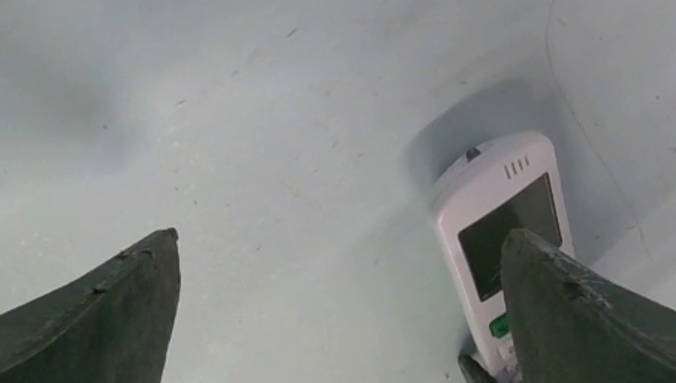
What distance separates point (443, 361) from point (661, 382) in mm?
198

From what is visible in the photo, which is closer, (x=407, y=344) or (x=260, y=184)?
(x=260, y=184)

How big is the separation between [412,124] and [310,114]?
35 mm

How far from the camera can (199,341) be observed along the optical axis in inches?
8.13

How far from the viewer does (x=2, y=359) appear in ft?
0.253

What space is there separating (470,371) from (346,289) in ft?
0.246

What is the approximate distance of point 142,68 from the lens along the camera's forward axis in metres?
0.154

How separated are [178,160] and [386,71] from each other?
6.3 centimetres

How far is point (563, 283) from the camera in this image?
109 millimetres

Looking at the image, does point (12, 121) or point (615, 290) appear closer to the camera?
point (615, 290)

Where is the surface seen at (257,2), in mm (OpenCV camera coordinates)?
(-20, -47, 157)

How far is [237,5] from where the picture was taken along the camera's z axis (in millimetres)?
155

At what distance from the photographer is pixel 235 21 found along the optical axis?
157 mm

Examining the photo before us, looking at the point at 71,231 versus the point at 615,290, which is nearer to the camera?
the point at 615,290

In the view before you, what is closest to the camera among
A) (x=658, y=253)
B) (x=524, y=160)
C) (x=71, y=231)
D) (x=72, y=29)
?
(x=72, y=29)

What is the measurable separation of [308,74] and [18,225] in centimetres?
8.3

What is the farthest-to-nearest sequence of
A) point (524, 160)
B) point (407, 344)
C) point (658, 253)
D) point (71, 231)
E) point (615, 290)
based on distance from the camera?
point (658, 253), point (407, 344), point (524, 160), point (71, 231), point (615, 290)

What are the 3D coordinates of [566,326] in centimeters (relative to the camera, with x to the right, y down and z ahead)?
(3.8, 2.2, 10.7)

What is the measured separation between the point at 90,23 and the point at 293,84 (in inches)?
2.10

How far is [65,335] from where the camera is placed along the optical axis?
89 mm

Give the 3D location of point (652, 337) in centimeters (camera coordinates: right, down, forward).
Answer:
(4.1, 1.9, 8.4)

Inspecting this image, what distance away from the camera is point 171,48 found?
0.154 metres

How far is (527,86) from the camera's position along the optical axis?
8.20 inches
